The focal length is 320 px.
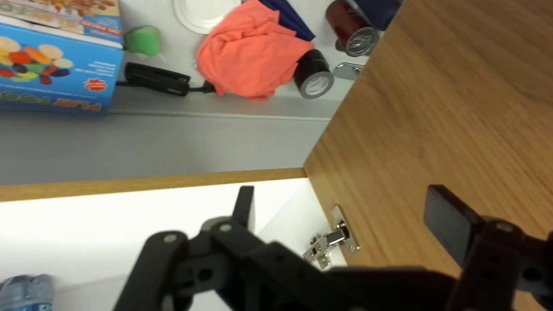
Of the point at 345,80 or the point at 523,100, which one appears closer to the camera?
the point at 523,100

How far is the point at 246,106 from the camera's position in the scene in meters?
0.960

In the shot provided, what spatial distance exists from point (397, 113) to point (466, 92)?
0.066 meters

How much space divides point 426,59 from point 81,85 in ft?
1.956

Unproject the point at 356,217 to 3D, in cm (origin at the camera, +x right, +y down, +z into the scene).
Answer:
(8.9, 6.9, 35.8)

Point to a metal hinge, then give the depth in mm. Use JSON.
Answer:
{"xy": [335, 237], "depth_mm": 389}

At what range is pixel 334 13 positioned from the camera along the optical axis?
0.834 meters

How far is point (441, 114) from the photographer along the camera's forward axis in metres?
0.249

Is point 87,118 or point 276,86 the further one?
point 276,86

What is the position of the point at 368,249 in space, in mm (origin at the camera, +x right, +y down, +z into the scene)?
(99, 102, 345)

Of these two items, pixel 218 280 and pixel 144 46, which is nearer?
pixel 218 280

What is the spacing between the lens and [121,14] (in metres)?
0.681

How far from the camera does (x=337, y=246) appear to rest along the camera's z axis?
0.396 metres

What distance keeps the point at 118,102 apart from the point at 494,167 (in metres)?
0.786

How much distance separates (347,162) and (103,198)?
26.0 centimetres

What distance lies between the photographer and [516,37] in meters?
0.197

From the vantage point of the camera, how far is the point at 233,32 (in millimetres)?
769

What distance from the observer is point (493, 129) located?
8.50 inches
